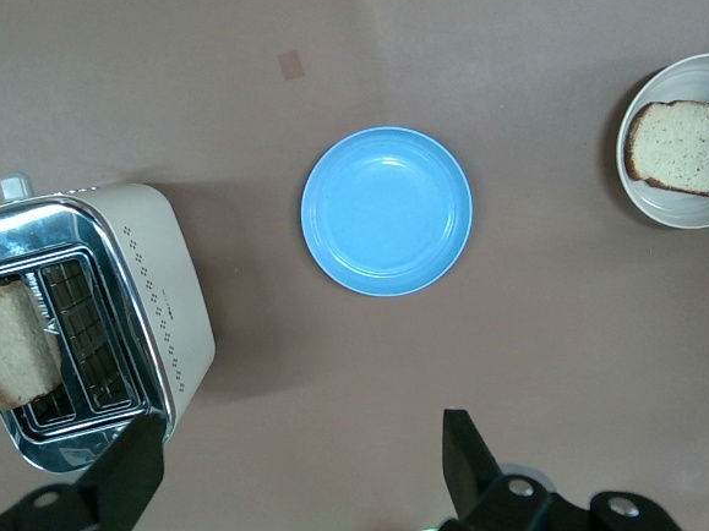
If I pad the canvas so the toaster ends up centred, which side needs the extra padding, right or left?
A) left
B) right
Answer: A
To keep a napkin apart from the toaster, which side of the photo, right or left, should it be placed on?
A) left
B) right
Answer: B
